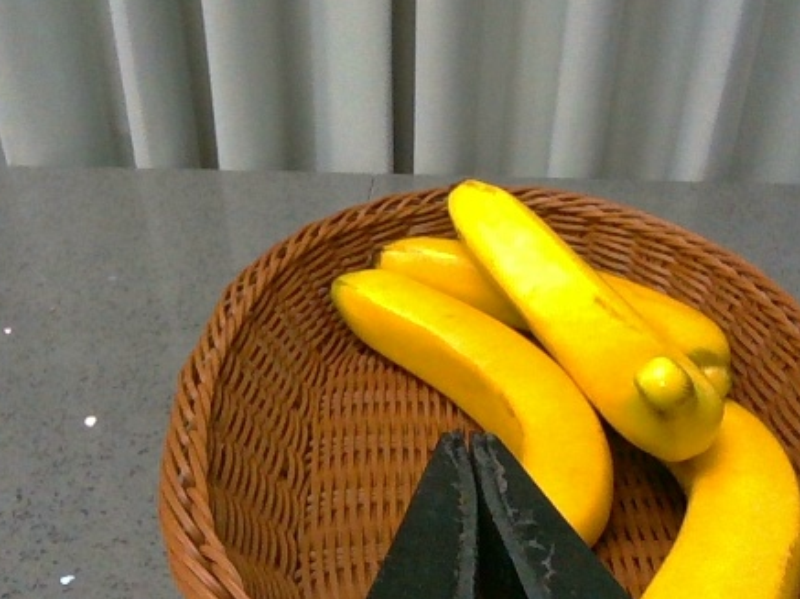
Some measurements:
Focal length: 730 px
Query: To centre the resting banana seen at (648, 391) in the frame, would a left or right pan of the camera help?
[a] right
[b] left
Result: [a] right
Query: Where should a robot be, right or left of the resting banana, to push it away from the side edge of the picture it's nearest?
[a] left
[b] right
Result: [b] right
